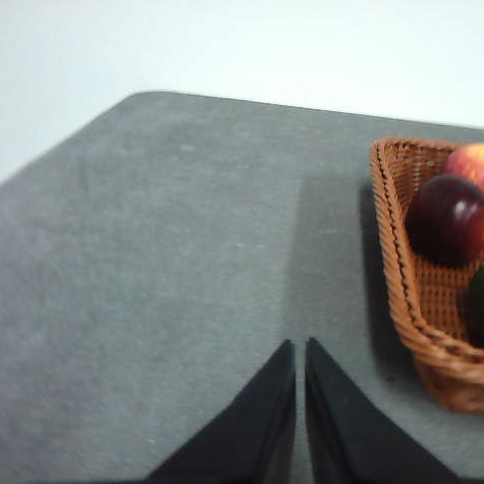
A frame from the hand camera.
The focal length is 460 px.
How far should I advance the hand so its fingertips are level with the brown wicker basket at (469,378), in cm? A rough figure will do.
7 centimetres more.
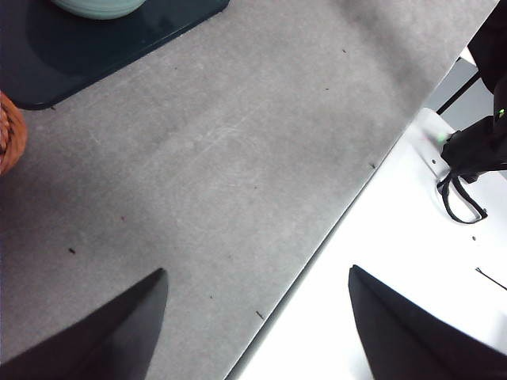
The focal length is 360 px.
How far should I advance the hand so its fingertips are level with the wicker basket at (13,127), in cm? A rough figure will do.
12 centimetres more.
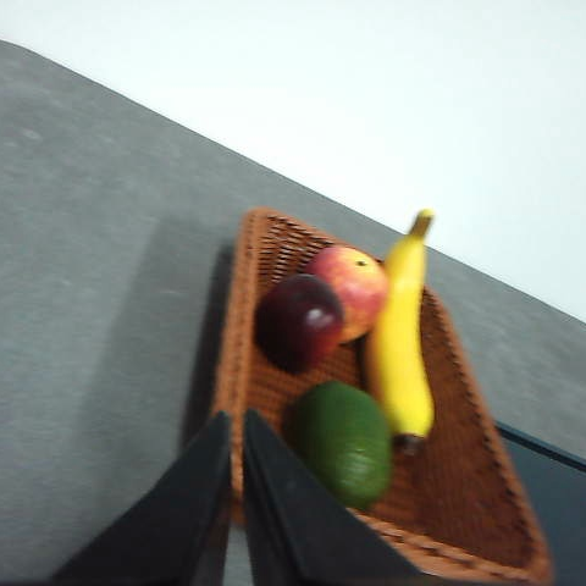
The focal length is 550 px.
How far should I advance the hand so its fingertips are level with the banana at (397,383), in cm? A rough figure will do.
24 centimetres more.
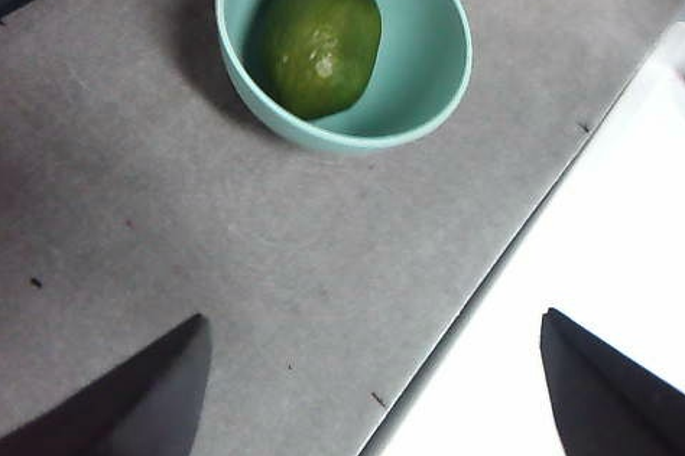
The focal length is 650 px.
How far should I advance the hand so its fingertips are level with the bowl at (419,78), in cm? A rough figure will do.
24 centimetres more.
